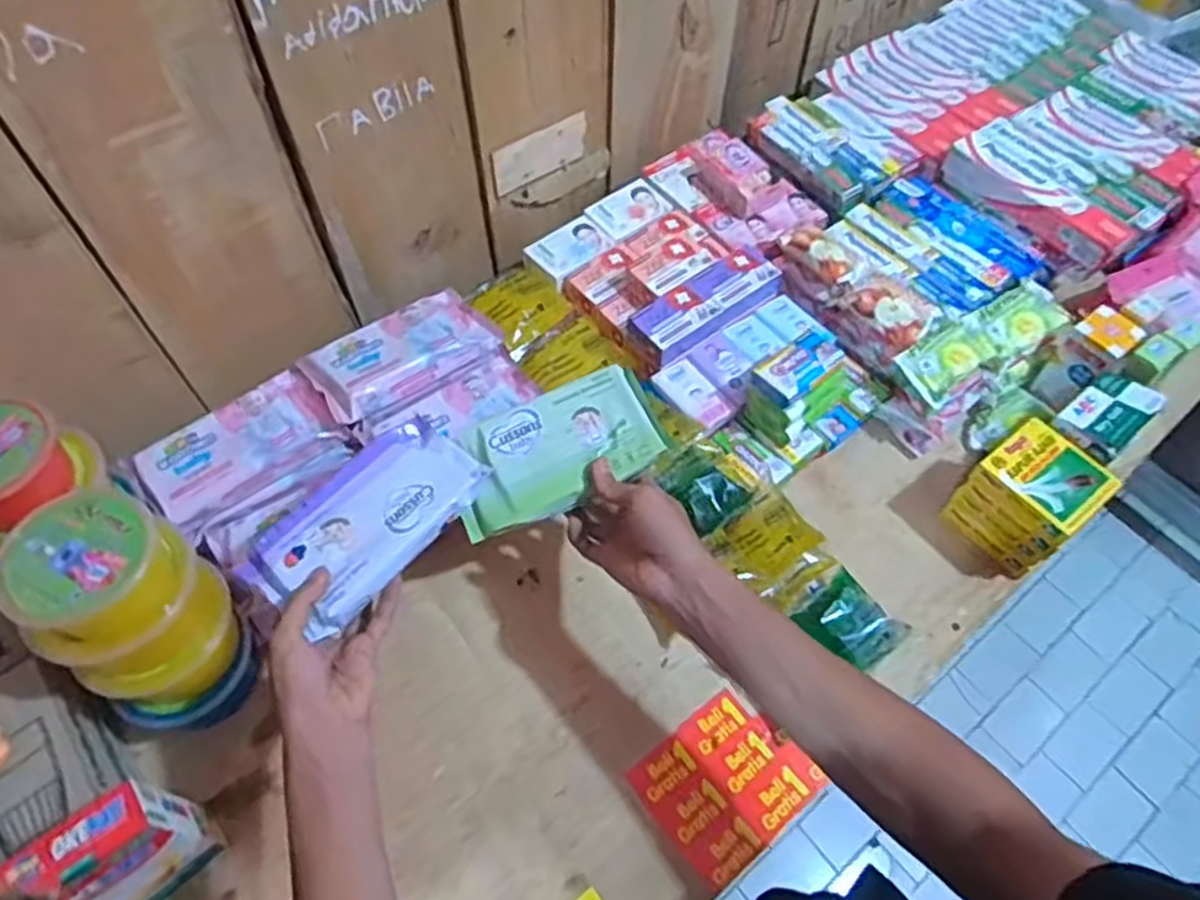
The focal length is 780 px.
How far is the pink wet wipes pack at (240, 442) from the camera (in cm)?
71.8
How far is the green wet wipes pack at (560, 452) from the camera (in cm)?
66.7
